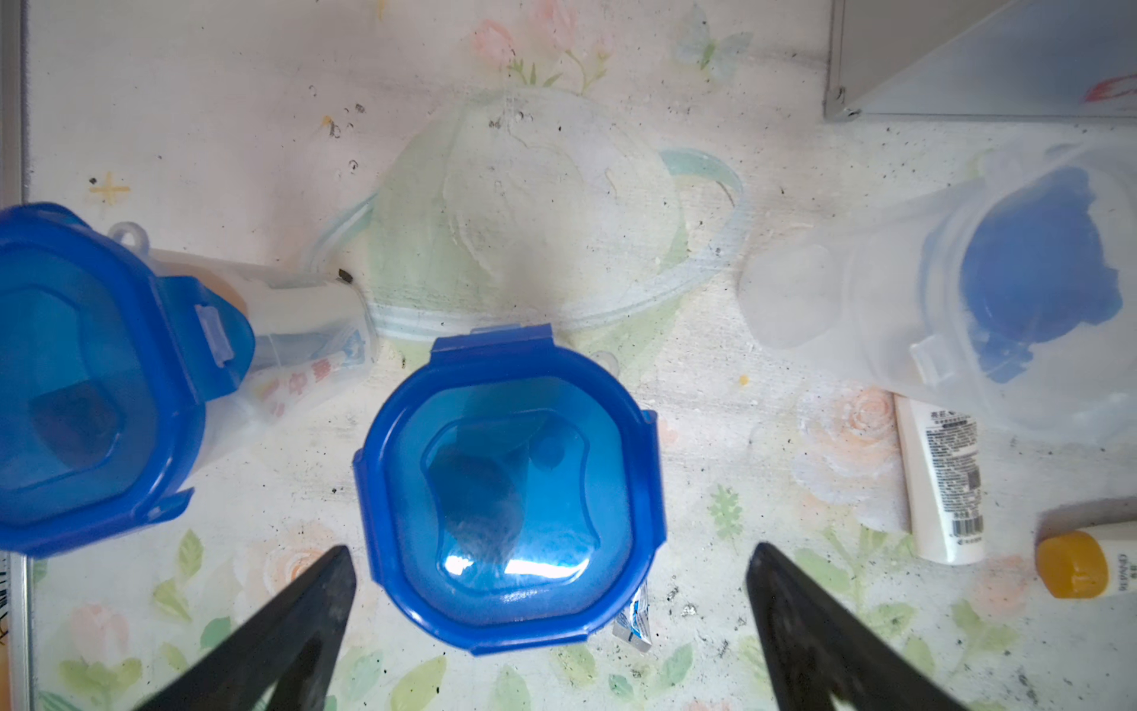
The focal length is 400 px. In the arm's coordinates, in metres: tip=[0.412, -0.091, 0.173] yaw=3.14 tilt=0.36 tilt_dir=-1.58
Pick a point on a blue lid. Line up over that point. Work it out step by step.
Blue lid: pixel (511, 492)
Spot straight below the gripper: (556, 533)
Gap right in the picture ≈ -0.012 m
Gap up in the picture ≈ 0.011 m
Picture right, in the arm's axes = (cos(yaw), sin(yaw)) = (cos(3.14), sin(3.14)) = (-1.000, 0.002)
Picture up, in the arm's axes = (-sin(yaw), cos(yaw)) = (-0.002, -1.000)
Move = gap right · picture right + gap up · picture up = -0.012 · (-1.000, 0.002) + 0.011 · (-0.002, -1.000) = (0.012, -0.011) m
New position = tip + move = (0.412, -0.091) + (0.012, -0.011) = (0.424, -0.102) m
Distance to move = √(0.012² + (-0.011)²) = 0.016 m
Lined up before the move (within 0.02 m)? 0.016 < 0.02, so yes
